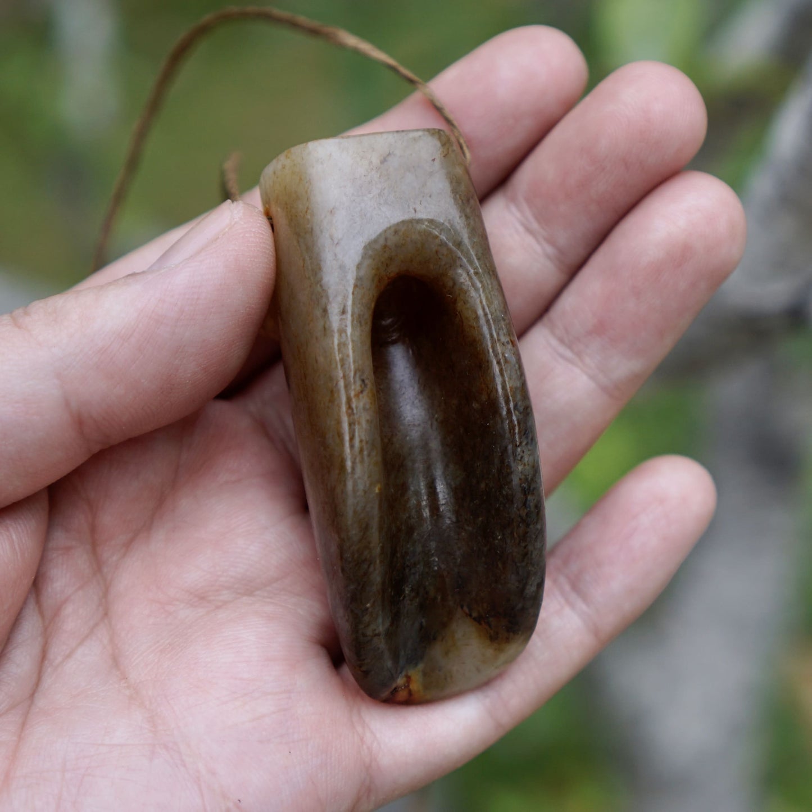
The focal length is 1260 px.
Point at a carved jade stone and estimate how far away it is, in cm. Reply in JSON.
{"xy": [406, 410], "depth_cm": 19.3}
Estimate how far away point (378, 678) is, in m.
0.187
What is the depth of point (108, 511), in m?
0.199
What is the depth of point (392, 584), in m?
0.188
